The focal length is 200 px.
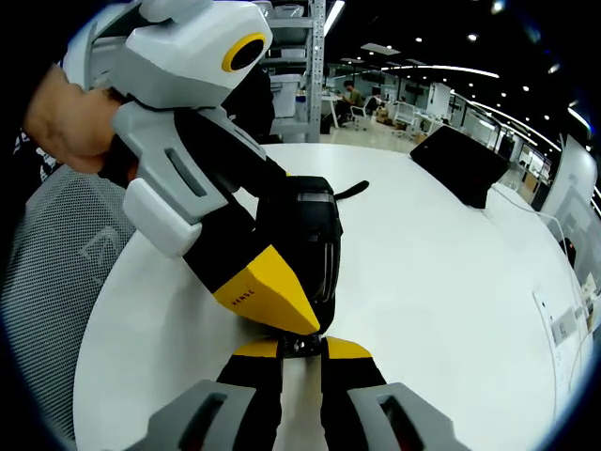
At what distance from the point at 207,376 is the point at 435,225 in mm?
307

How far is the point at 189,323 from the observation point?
132 mm

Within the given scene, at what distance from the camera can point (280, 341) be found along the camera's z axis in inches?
3.85

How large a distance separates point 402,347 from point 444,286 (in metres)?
0.087

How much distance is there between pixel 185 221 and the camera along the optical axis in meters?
0.058

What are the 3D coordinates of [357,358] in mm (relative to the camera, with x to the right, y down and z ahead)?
(25, 56, 79)

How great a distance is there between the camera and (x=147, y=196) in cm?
4.9

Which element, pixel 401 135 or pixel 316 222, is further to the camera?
pixel 401 135

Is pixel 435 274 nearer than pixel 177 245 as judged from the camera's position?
No

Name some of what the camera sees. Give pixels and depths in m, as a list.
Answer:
- black bag (304, 235): 0.090 m

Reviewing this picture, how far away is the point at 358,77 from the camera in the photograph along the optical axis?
390.7 cm

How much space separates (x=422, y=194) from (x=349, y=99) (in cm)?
458.7

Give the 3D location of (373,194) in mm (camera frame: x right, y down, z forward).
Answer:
(106, -69, 282)

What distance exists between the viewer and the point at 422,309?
14.6 cm

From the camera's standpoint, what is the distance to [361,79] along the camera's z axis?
12.850 feet

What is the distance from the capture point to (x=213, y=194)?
0.243 feet

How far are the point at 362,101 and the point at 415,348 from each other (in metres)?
5.164
